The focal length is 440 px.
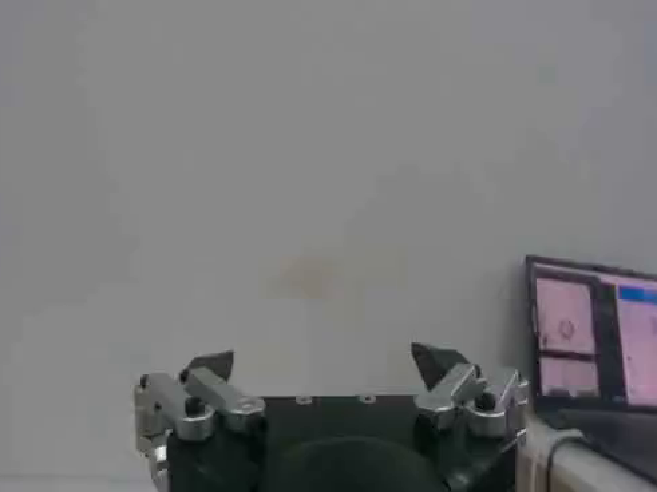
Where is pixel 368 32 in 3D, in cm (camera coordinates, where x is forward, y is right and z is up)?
(68.8, 6.2, 33.3)

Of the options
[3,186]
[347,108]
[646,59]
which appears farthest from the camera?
[646,59]

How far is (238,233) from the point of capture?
0.632 meters

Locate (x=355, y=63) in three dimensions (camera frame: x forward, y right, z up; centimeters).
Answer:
(68.2, 4.0, 28.2)

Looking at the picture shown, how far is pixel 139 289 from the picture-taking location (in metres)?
0.597

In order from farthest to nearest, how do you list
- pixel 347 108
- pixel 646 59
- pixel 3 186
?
pixel 646 59 > pixel 347 108 > pixel 3 186

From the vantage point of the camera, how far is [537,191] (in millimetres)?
767

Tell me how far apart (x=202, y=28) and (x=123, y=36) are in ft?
0.362

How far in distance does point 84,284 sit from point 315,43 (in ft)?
1.594

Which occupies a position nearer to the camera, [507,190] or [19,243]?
[19,243]

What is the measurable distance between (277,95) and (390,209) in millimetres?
243

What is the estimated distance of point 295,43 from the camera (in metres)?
0.658

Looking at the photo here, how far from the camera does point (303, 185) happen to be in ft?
2.156

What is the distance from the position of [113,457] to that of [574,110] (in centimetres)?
93.3

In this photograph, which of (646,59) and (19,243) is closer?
(19,243)

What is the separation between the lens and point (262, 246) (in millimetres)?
641

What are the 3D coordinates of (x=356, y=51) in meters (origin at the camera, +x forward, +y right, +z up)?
(0.683, 0.042, 0.302)

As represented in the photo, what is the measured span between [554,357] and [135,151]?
708 millimetres

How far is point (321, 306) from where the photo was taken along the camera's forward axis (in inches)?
26.13

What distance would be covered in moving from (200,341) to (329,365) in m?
0.199

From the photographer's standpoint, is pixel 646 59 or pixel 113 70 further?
pixel 646 59

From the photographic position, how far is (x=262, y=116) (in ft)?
2.110

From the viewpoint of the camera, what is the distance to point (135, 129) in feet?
1.959
